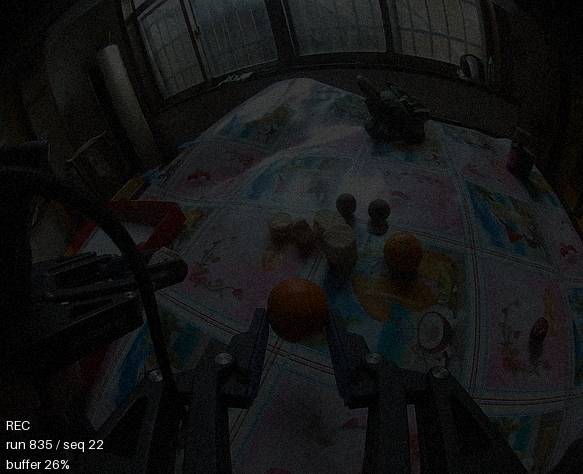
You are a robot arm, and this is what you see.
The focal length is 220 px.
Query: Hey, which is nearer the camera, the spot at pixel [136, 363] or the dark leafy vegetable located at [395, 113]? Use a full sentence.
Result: Between the spot at pixel [136, 363] and the dark leafy vegetable located at [395, 113], the one more in the foreground is the spot at pixel [136, 363].
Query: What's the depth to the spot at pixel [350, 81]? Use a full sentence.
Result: Along the camera's viewing axis, the spot at pixel [350, 81] is 89.4 centimetres out.
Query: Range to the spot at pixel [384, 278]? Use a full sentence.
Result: The spot at pixel [384, 278] sits 17.6 centimetres from the camera.
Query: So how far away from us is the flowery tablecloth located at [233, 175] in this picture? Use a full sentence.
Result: From where the picture was taken, the flowery tablecloth located at [233, 175] is about 33.9 centimetres away.
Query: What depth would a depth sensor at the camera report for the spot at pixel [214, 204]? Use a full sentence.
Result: The spot at pixel [214, 204] sits 29.7 centimetres from the camera.
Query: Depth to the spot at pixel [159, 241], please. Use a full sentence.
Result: The photo places the spot at pixel [159, 241] at a depth of 23.9 centimetres.
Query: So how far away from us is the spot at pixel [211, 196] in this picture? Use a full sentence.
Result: The photo places the spot at pixel [211, 196] at a depth of 31.4 centimetres.
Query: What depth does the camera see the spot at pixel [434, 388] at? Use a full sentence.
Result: Measured from the camera, the spot at pixel [434, 388] is 5.6 centimetres away.
